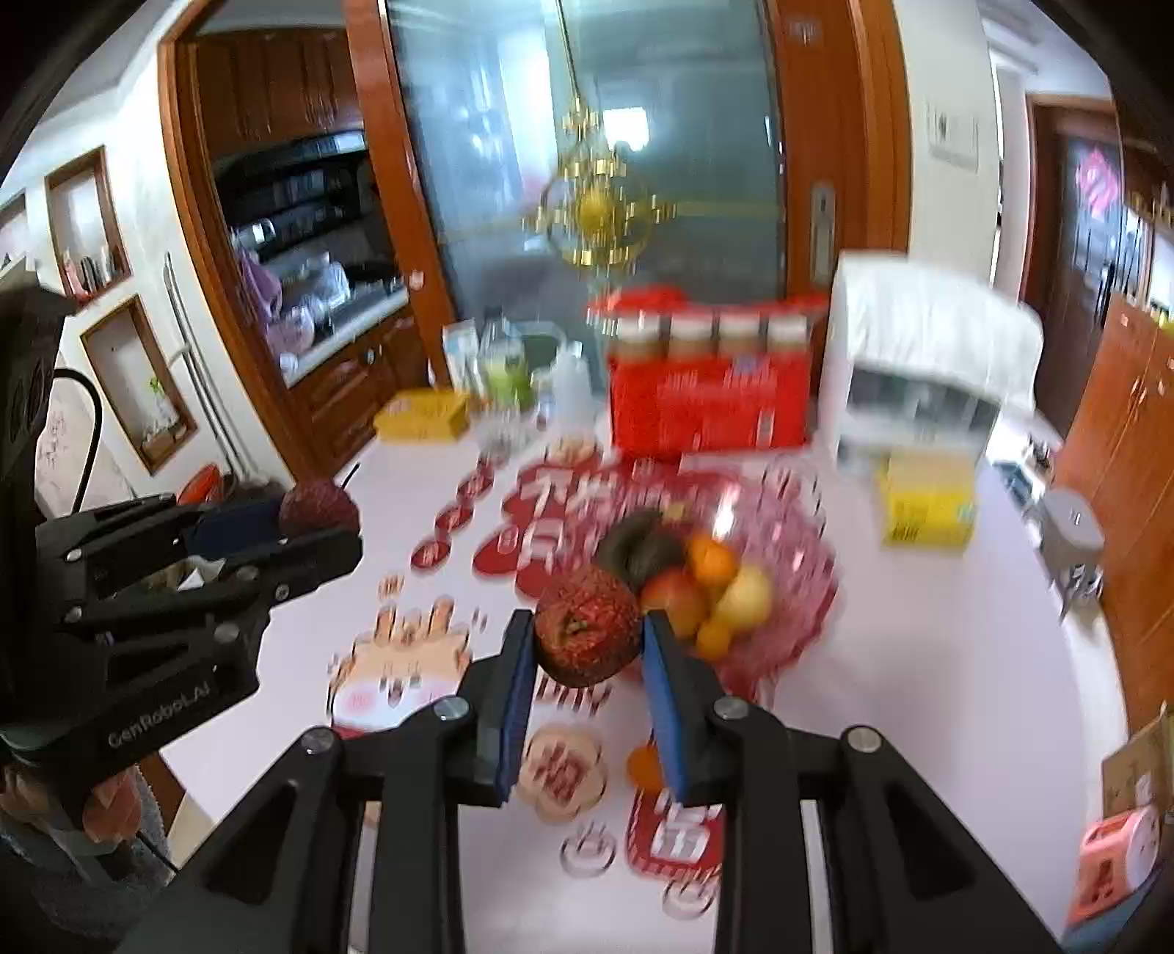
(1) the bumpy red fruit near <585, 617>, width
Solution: 2.8 cm.
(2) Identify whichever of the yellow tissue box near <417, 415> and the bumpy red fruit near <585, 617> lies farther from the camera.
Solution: The yellow tissue box.
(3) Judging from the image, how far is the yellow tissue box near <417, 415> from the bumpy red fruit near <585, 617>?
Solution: 72.5 cm.
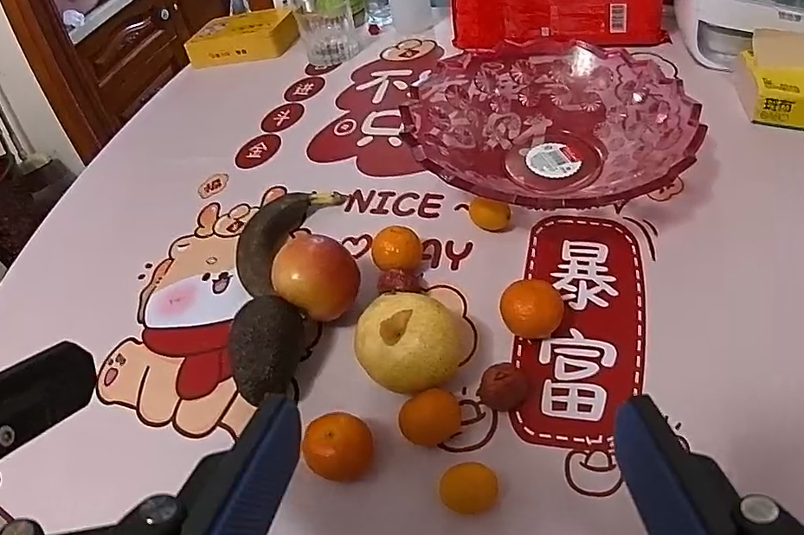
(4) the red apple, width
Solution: 6.7 cm.
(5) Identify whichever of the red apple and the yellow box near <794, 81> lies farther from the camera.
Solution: The yellow box.
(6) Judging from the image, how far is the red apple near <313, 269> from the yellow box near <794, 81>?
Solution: 53.5 cm.
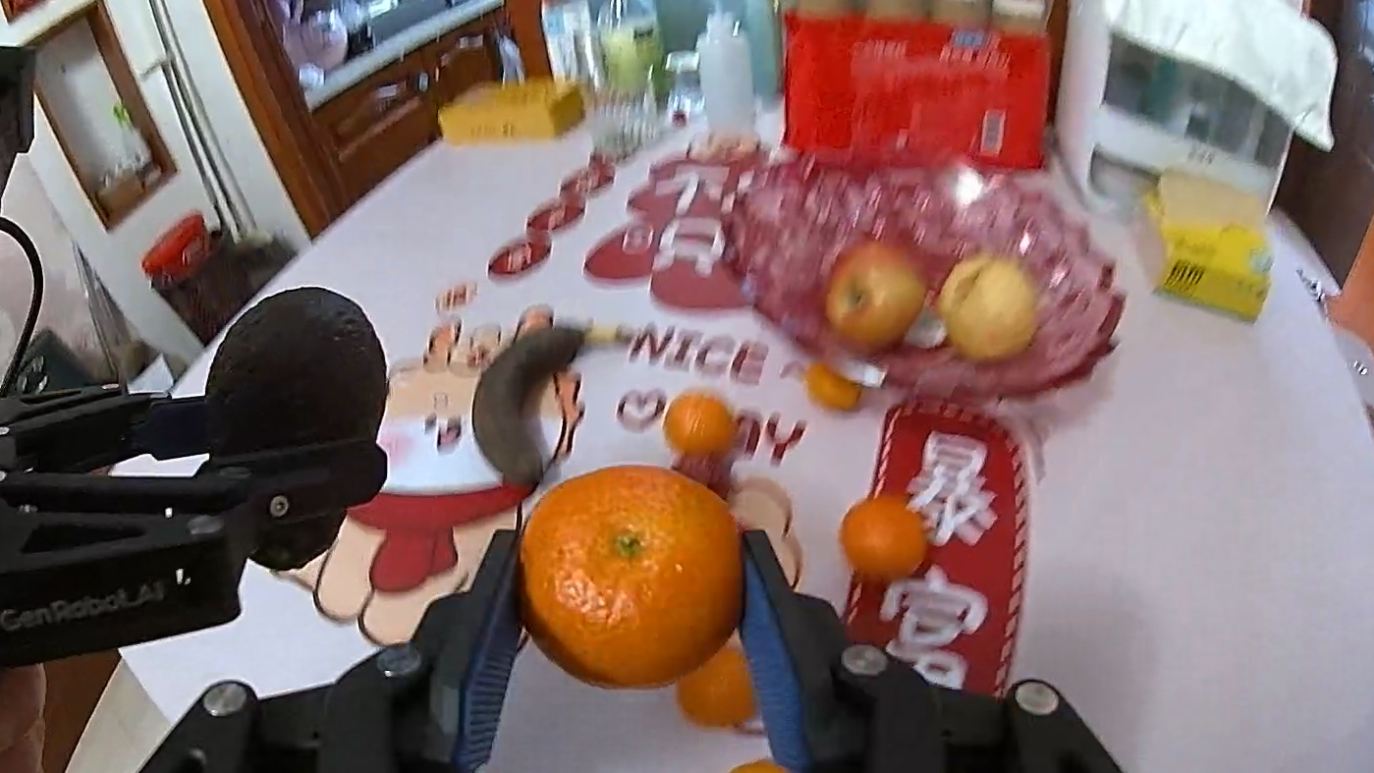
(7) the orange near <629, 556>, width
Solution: 4.0 cm.
